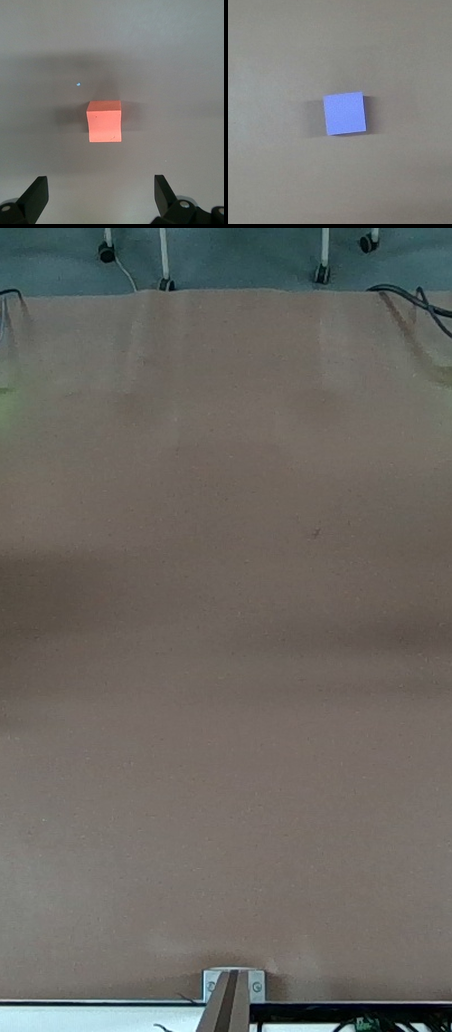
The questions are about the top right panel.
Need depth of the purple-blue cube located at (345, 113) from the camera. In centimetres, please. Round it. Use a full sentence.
Along the camera's viewing axis, the purple-blue cube located at (345, 113) is 57 centimetres out.
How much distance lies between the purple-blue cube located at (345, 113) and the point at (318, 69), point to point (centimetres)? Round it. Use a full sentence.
The direct distance between the purple-blue cube located at (345, 113) and the point at (318, 69) works out to 11 centimetres.
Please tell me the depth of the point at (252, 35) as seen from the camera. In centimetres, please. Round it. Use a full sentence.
In this image, the depth of the point at (252, 35) is roughly 64 centimetres.
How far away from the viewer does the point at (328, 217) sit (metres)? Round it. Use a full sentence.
The point at (328, 217) lies at roughly 0.62 metres from the camera.
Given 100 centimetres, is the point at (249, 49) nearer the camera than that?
Yes.
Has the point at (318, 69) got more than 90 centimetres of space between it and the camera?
No.
